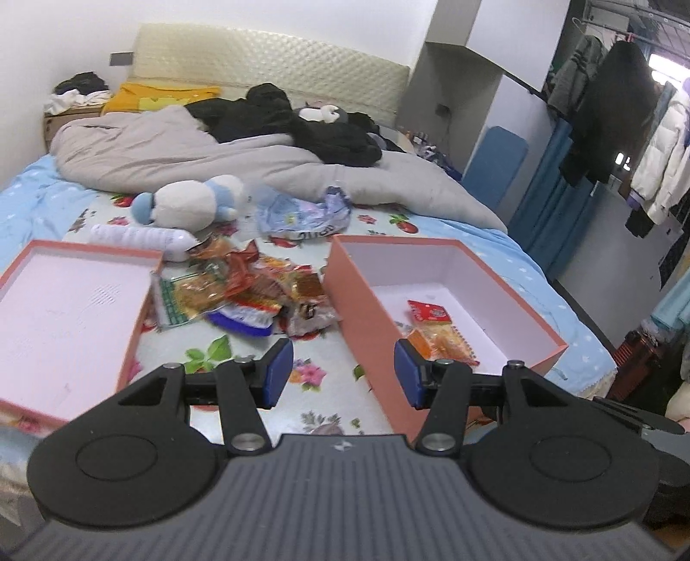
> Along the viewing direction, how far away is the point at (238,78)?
1676 mm or so.
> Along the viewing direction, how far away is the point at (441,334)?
580 mm or so.
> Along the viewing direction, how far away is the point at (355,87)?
1909 mm or so.
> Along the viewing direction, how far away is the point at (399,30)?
1780 mm or so.
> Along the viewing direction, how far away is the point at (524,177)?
2253 mm or so.
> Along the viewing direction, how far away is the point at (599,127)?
1036 mm or so.
